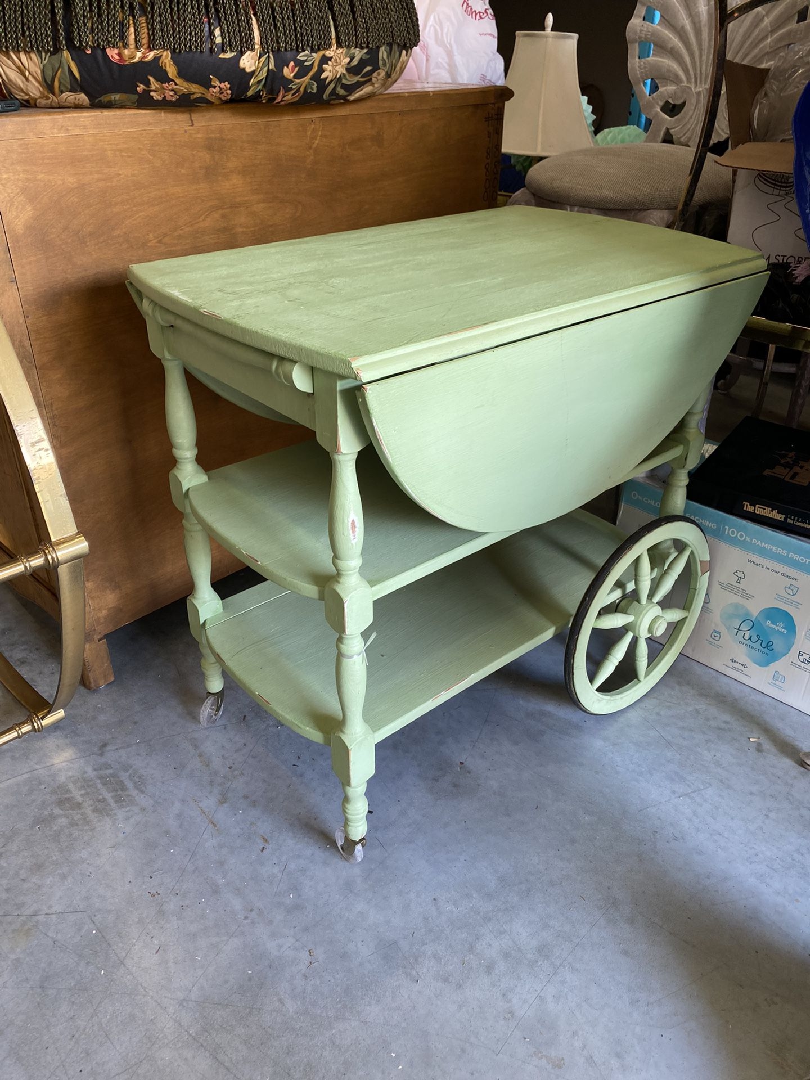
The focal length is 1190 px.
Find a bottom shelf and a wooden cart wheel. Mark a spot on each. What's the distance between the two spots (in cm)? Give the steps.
Bottom shelf: pixel (414, 630), depth ~ 170.3 cm
Wooden cart wheel: pixel (636, 616), depth ~ 176.2 cm
Difference across the image ~ 33.0 cm
Depth difference = 176.2 - 170.3 = 5.9 cm
Total distance = sqrt(difference across the image**2 + depth difference**2) = sqrt(33.0**2 + 5.9**2) = 33.5 cm
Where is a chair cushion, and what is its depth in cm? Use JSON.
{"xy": [625, 177], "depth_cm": 241.1}
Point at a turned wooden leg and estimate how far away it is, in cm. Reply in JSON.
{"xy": [350, 647], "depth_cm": 142.5}
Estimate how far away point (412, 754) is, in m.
1.74
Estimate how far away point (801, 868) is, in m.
1.58
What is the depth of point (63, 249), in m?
1.58
